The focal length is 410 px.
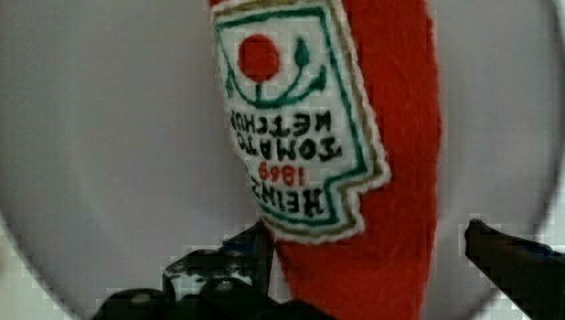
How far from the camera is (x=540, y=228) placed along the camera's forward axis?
171 mm

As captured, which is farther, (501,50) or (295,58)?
(501,50)

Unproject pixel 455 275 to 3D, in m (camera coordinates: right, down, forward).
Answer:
(0.070, 0.051, 0.174)

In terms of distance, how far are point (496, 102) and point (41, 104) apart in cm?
18.5

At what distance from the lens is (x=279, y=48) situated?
0.376ft

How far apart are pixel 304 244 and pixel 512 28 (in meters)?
0.120

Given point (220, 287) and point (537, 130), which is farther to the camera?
point (537, 130)

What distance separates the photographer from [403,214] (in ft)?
0.459

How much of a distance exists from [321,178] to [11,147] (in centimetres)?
12.9

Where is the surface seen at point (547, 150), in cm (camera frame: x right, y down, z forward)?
(10.6, -0.2, 16.9)

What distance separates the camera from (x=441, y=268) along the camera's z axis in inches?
6.86

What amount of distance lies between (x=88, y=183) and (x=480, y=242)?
0.504 feet

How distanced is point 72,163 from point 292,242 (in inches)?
3.86

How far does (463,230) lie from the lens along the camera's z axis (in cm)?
17.3

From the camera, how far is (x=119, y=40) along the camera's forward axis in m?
0.169

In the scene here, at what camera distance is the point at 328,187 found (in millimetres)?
131

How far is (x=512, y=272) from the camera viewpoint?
13.6 centimetres

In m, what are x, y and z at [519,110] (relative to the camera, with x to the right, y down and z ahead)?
(0.094, -0.019, 0.168)

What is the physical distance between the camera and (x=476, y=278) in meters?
0.174

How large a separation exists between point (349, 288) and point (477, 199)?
0.069 m

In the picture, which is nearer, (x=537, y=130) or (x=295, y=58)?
(x=295, y=58)
